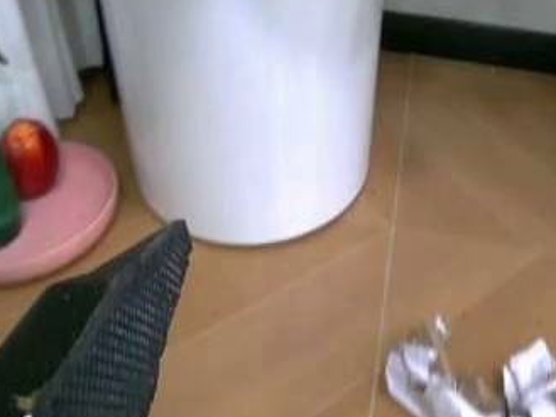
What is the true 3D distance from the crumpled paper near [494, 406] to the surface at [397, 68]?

Looks like 0.619 m.

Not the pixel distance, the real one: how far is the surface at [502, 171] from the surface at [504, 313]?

Looks like 0.243 m.

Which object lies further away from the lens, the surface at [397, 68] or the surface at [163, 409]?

That's the surface at [397, 68].

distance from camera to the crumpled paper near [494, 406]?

Close to 0.537 m.

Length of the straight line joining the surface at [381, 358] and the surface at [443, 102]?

Around 0.481 m, point to point.

